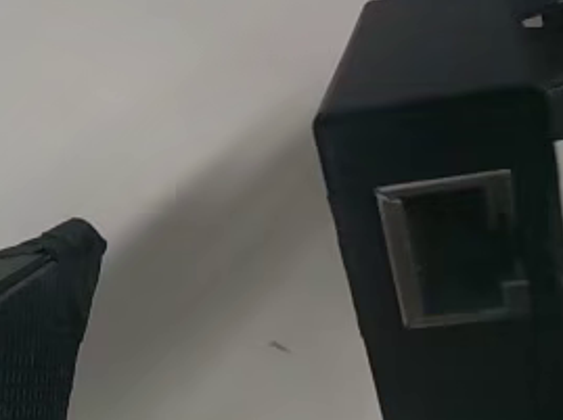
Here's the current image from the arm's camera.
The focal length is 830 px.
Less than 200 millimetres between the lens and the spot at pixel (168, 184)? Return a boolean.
False
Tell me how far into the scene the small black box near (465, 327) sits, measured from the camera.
86 millimetres.
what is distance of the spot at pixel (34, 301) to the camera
83 millimetres.
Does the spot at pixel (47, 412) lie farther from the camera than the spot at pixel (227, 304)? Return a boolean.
False
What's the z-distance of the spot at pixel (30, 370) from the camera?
81 millimetres.
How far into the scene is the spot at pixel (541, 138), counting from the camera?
77 millimetres.
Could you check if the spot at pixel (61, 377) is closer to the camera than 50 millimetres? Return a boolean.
False
